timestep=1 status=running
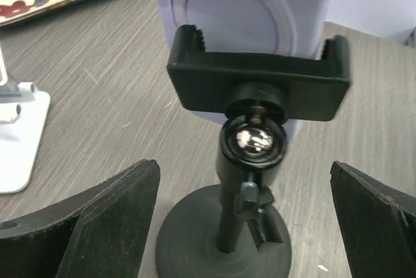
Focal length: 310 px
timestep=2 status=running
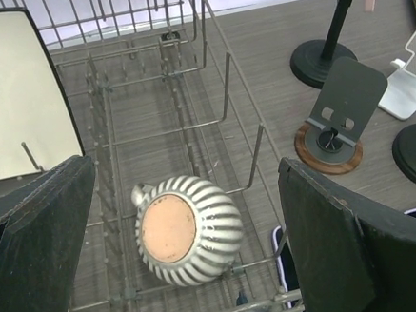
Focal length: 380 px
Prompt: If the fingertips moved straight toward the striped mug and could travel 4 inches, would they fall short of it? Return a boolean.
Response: True

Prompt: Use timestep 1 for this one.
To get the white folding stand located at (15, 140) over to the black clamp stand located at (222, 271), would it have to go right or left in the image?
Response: right

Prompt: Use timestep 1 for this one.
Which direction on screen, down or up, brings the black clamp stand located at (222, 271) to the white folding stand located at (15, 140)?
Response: up

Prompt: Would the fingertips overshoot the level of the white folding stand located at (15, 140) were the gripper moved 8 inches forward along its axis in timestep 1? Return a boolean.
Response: True

